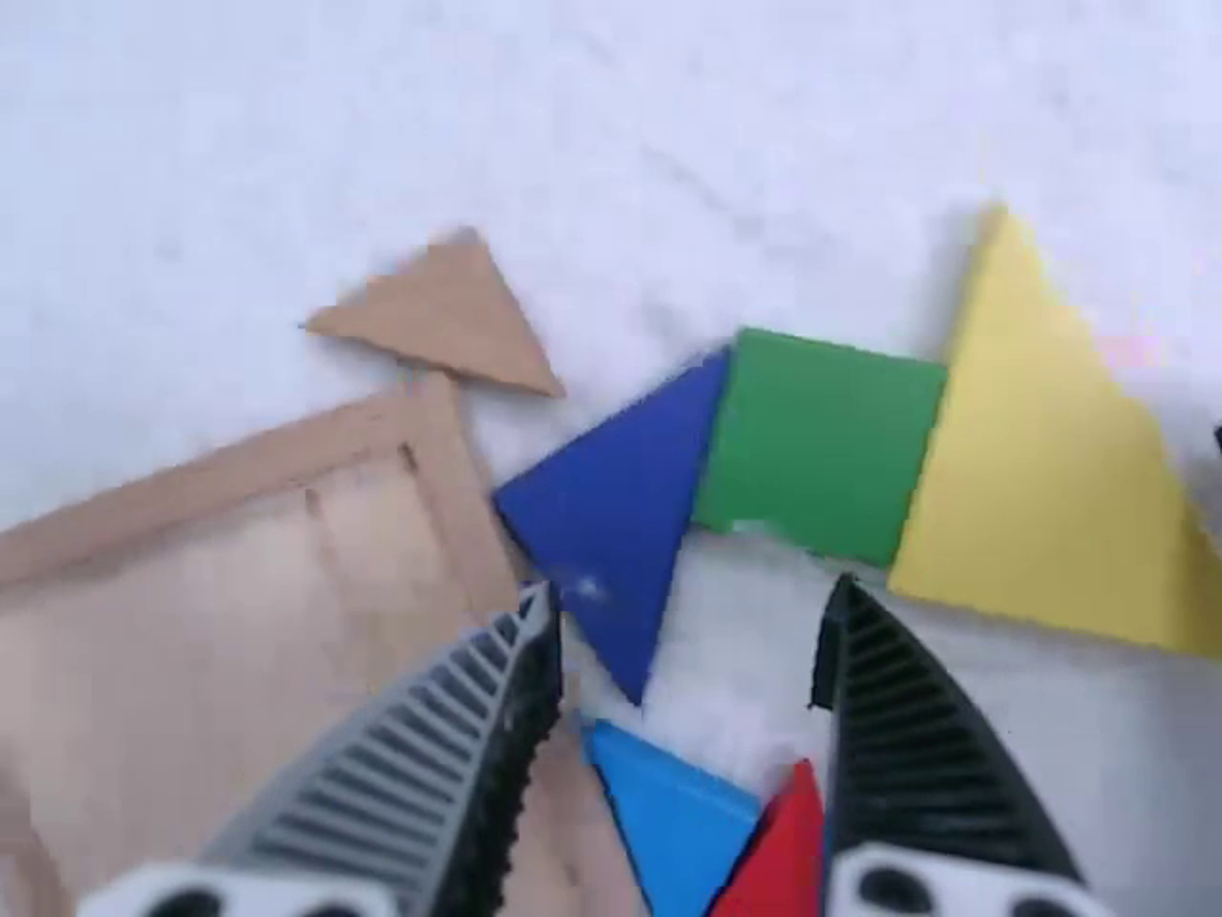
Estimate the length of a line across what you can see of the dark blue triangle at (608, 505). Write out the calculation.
True size ≈ 3.6 cm
Edges: (511, 479), (688, 527)
Size in the image = √((688 - 511)² + (527 - 479)²) = 183 px
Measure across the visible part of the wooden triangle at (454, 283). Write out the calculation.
True size ≈ 2.8 cm
Edges: (430, 368), (469, 232)
Size in the image = √((469 - 430)² + (368 - 232)²) = 141 px
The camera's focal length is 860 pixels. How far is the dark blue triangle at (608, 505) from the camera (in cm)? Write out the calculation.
Depth = focal length × true size / size in the image = 860 × 3.6 / 183 = 16.9 cm
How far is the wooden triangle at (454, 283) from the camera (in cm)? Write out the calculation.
Depth = focal length × true size / size in the image = 860 × 2.8 / 141 = 17.1 cm
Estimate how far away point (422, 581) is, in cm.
17.5
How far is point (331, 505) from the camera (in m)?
0.178
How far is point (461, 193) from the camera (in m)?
0.172
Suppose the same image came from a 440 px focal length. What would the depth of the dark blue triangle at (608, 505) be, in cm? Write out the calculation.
Depth = focal length × true size / size in the image = 440 × 3.6 / 183 = 8.7 cm
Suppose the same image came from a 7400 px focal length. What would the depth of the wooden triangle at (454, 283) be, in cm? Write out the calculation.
Depth = focal length × true size / size in the image = 7400 × 2.8 / 141 = 147.0 cm
